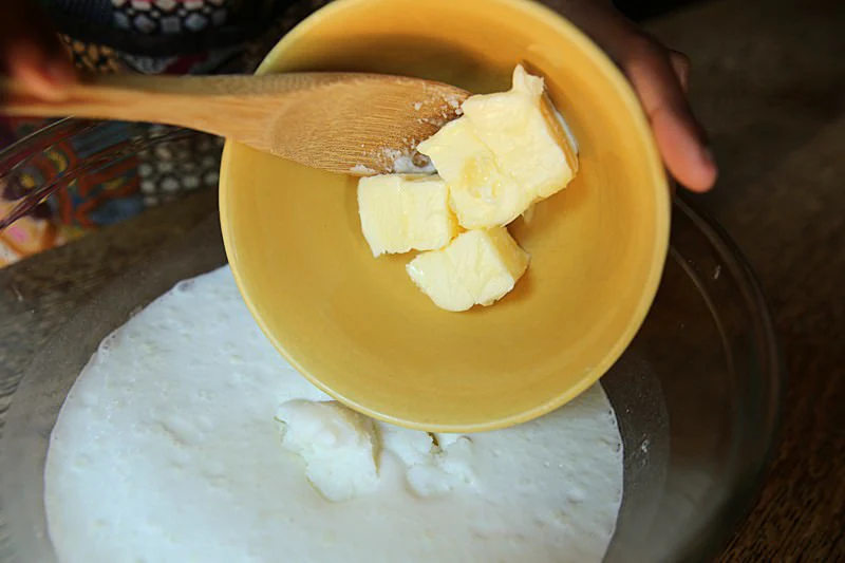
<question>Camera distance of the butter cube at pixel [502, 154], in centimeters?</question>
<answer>35.5 cm</answer>
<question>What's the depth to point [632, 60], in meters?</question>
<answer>0.357 m</answer>
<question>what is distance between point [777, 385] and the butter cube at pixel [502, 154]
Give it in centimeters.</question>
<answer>10.5 cm</answer>
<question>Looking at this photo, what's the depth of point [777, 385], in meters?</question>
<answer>0.364 m</answer>
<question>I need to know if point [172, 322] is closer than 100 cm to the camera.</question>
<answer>yes</answer>
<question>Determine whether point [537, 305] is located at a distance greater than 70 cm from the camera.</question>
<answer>no</answer>
